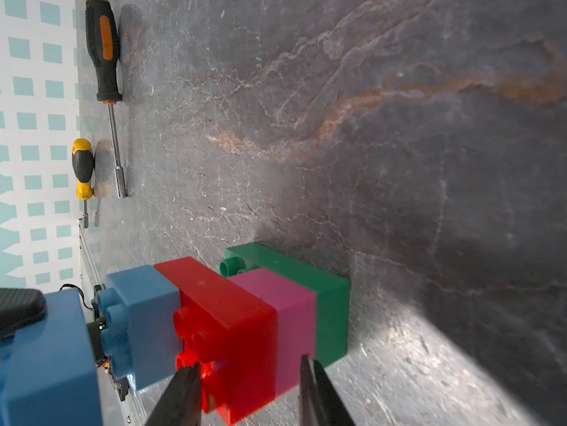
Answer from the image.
Range to the spot at 225,25 in centimetres? Just the number.

17.1

Depth-wise, the spot at 385,276 or the spot at 243,175: which comes first?

spot at 385,276

Compute the depth of the spot at 257,380 in camera coordinates. (Unit: centimetres) Just the number.

10.1

In this picture, how far from the camera is the spot at 335,200 in centimetres? Just the number.

12.9

What's the camera's distance to the spot at 5,315 in centimetres? Just the number.

8.7

Please compute the straight-line distance between the spot at 543,5 and the spot at 243,175. (Unit: centimetres) Just the number.

12.7

Report the depth value at the spot at 543,5. (Unit: centimetres) Just the number.

8.0

I'd like to know the distance between the spot at 5,315 and the spot at 225,25. (Unit: centimetres) Just the number.

16.1

